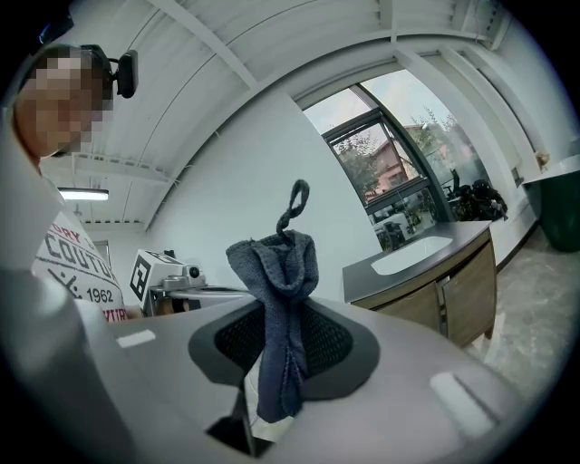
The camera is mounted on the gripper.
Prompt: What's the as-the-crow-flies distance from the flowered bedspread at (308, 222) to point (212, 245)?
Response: not found

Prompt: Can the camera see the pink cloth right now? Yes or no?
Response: no

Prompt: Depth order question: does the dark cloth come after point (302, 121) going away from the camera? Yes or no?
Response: no

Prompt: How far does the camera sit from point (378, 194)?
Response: ~112.4 centimeters

